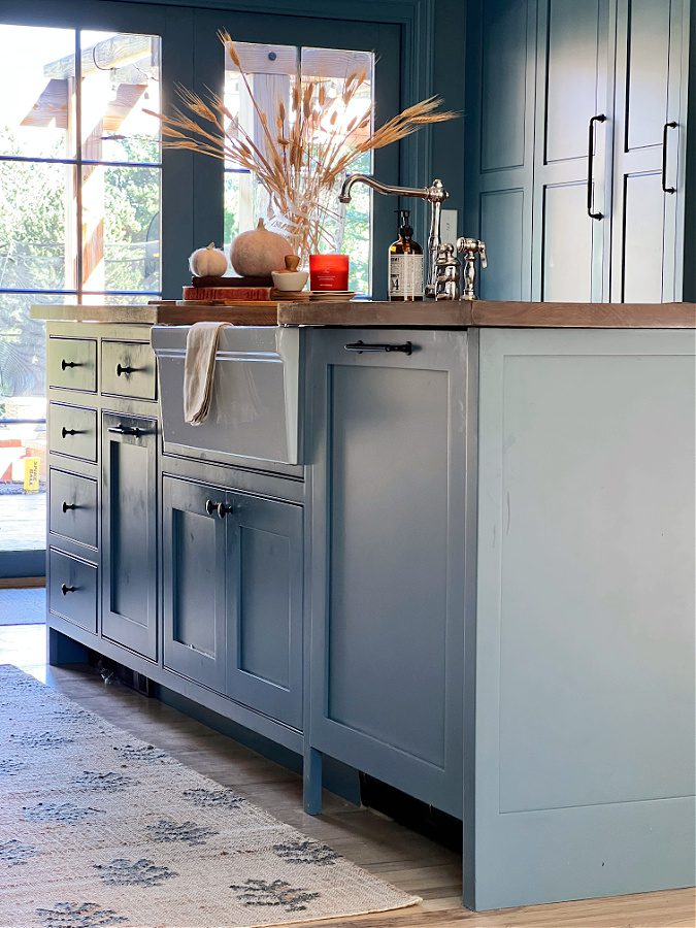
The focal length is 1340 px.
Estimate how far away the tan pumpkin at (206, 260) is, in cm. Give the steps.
Edge pixels: (188, 261), (228, 261)
Real size ≈ 9.1 cm
Apparent size = 228 − 188 = 40 px
Depth = focal length × real size ÷ apparent size = 1340 × 9.1 ÷ 40 = 304.9 cm
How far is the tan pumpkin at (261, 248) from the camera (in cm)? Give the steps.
Edge pixels: (234, 272), (283, 235)
Real size ≈ 13.6 cm
Apparent size = √((283 − 234)² + (272 − 235)²) = 61 px
Depth = focal length × real size ÷ apparent size = 1340 × 13.6 ÷ 61 = 298.8 cm
